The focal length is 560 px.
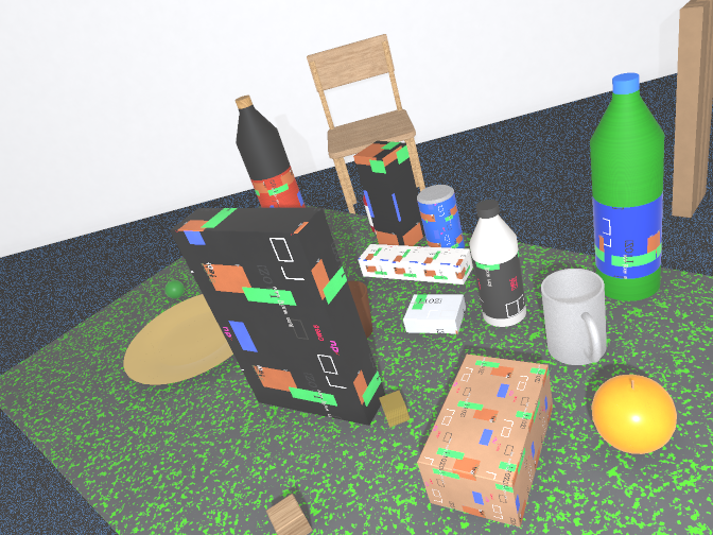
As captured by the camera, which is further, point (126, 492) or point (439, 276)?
point (439, 276)

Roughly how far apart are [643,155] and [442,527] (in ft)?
1.62

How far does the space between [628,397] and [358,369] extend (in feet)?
1.01

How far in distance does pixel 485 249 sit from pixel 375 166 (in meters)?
0.32

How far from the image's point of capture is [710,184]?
2.45 m

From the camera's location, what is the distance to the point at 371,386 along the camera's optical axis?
0.73 meters

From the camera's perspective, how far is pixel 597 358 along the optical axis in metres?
0.66

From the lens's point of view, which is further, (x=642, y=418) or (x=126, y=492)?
(x=126, y=492)

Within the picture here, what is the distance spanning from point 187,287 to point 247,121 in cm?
36.4

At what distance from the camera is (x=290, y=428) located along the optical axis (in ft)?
2.51

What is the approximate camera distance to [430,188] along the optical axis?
3.235ft

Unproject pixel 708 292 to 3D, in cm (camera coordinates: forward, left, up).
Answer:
(75.9, -49.3, -3.5)

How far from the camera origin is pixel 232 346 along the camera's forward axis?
2.512 feet

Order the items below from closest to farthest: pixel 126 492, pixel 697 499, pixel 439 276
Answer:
1. pixel 697 499
2. pixel 126 492
3. pixel 439 276

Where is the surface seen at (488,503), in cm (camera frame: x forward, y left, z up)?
(56.0, -13.4, -23.9)

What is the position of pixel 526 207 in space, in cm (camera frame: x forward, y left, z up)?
(270.9, -83.9, 29.5)

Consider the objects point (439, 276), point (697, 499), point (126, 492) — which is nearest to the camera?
point (697, 499)

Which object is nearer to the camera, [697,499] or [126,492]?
[697,499]

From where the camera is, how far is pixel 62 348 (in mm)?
1111

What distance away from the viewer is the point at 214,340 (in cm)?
98.5

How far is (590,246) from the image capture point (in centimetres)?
230.3

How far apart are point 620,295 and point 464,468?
1.299 ft

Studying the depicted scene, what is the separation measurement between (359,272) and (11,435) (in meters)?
1.99
